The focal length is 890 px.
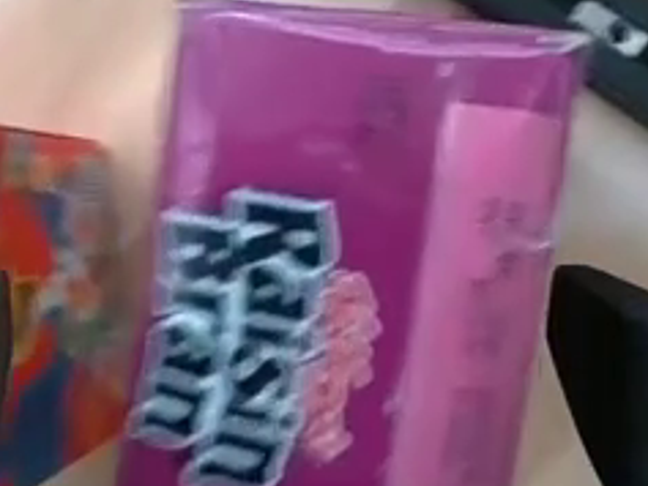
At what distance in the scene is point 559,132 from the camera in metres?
0.099

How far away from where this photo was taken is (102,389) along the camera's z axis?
0.206 meters

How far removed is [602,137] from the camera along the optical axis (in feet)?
0.668

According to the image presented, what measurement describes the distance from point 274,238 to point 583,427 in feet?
0.131

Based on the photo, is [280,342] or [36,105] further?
[36,105]

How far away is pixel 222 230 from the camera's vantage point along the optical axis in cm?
10.6

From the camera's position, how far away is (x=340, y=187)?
102mm

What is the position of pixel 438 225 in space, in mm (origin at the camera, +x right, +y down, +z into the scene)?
(12, -2, 100)

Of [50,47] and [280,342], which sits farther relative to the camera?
[50,47]

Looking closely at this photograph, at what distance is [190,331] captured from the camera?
108mm

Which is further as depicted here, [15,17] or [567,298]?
[15,17]

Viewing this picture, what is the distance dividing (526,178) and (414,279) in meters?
0.016

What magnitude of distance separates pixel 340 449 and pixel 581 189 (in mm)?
120

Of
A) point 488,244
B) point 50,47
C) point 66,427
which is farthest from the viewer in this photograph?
point 50,47

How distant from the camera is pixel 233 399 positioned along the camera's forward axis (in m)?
0.108

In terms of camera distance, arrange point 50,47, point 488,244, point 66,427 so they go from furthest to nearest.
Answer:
point 50,47, point 66,427, point 488,244

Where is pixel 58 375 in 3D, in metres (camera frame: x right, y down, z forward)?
(-0.056, 0.028, 0.183)

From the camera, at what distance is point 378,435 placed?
0.104 m

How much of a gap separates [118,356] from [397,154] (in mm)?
134

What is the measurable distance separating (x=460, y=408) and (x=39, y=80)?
0.532ft

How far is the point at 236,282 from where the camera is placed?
0.106 m

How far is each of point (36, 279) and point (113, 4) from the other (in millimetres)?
82

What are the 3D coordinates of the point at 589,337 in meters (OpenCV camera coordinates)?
(0.028, 0.010, 0.103)
